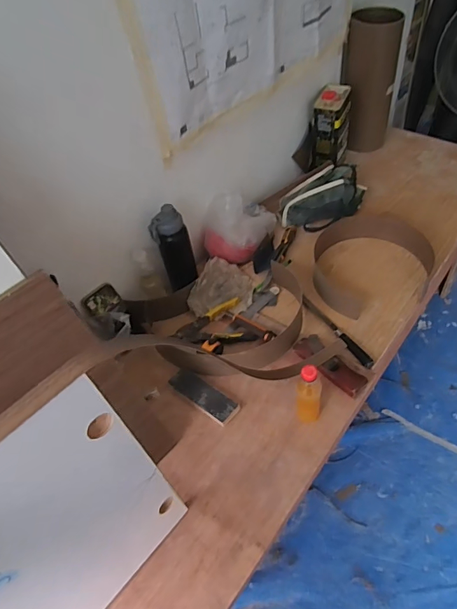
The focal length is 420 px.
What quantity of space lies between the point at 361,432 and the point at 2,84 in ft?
4.493

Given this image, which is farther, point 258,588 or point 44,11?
point 258,588

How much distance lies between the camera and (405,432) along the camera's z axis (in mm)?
1413

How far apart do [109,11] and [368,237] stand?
2.669 feet

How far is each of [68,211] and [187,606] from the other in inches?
30.16

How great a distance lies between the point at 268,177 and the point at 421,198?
0.497 m

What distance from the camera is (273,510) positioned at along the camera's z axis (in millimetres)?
754

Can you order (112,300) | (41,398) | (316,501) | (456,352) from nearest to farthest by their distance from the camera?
(41,398) → (112,300) → (316,501) → (456,352)

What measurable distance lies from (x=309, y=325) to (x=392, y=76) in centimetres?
95.4

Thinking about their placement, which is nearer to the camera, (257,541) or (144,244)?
(257,541)

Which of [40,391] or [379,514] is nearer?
[40,391]

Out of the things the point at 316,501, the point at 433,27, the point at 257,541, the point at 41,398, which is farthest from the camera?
the point at 433,27

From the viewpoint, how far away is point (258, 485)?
793mm

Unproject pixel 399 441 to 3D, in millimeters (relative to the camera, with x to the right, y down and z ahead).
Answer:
(614, 495, 1404)

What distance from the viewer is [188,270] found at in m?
1.102

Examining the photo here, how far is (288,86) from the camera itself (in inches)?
47.53

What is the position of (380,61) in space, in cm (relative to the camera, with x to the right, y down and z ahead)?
(49.7, -78.2, 137.1)

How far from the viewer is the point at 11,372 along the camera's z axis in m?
0.663

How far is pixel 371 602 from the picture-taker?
3.600ft

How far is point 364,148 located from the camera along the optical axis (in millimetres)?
1567

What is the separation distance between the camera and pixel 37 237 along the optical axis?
0.861 meters

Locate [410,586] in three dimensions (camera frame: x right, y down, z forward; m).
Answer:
(0.528, 0.822, 1.101)

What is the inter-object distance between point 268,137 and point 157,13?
482 mm
